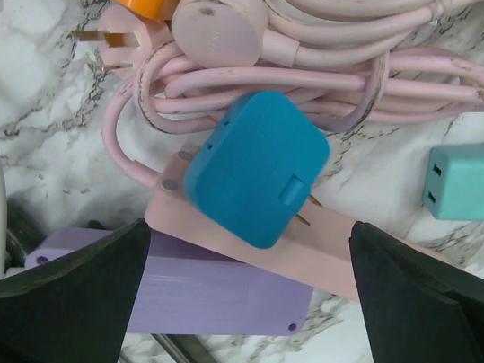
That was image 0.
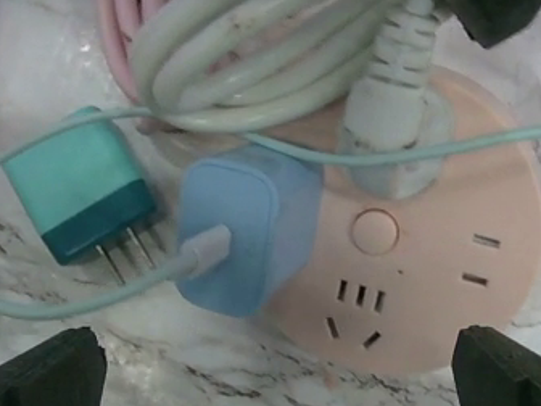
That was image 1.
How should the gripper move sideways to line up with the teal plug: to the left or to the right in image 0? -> Right
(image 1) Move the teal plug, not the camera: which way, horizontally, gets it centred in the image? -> Right
